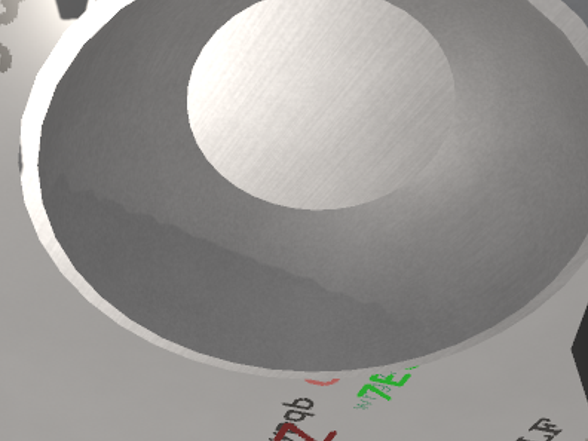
Query: The surface at (236,431) and the bowl near (322,158): which of them is farther from the lens?
Result: That's the surface at (236,431).
Query: Range to the surface at (579,0)?
Result: It's roughly 140 mm from the lens.
Query: How far from the bowl near (322,158) is the surface at (250,192)?
Result: Around 19 mm, point to point.
Query: Which is closer to where the photo was taken from, the surface at (465,358) or the surface at (250,192)?
Result: The surface at (250,192) is closer to the camera.
Query: From this vantage point, how far off is the surface at (135,368)?
Result: The surface at (135,368) sits about 226 mm away.
Query: Estimate depth: the surface at (49,284).
Result: Its depth is about 199 mm.
Query: Is the surface at (459,0) more distant from the camera than 190 mm? Yes or no?
Result: No.
Query: Could you work out the distance between the surface at (49,284) and the surface at (135,368)?
Result: That's roughly 42 mm.
